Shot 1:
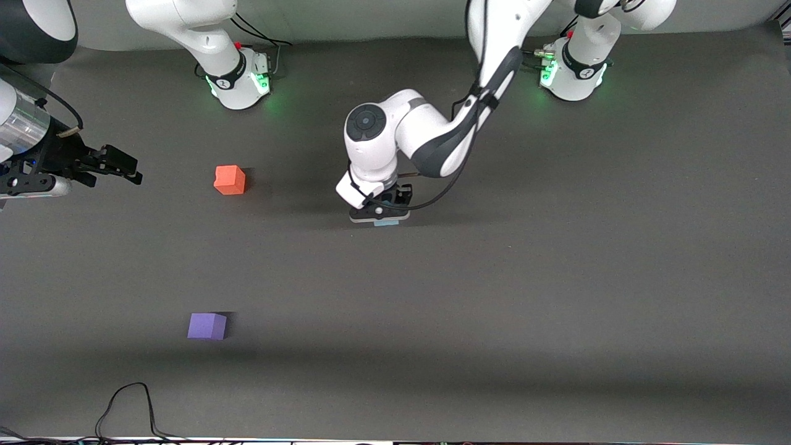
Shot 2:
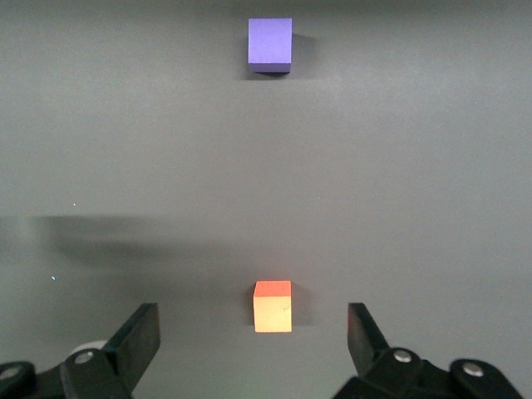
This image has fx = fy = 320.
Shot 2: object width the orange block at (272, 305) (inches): 2.5
